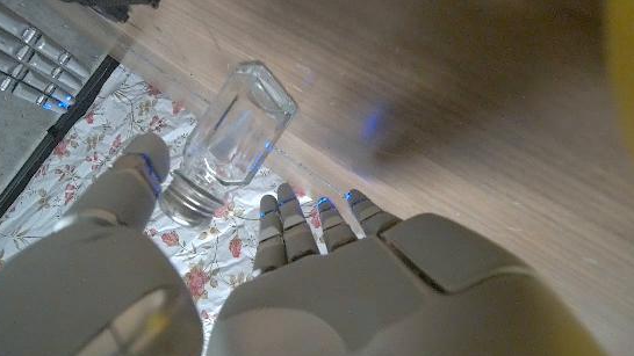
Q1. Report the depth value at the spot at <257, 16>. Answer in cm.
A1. Approximately 12 centimetres

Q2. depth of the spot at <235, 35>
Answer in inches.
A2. Approximately 6 inches

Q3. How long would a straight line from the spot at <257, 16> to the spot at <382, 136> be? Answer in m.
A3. Approximately 0.08 metres

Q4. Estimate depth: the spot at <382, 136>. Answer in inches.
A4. Approximately 5 inches

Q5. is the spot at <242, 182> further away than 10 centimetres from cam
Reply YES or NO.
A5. YES

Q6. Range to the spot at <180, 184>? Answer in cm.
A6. Approximately 15 centimetres

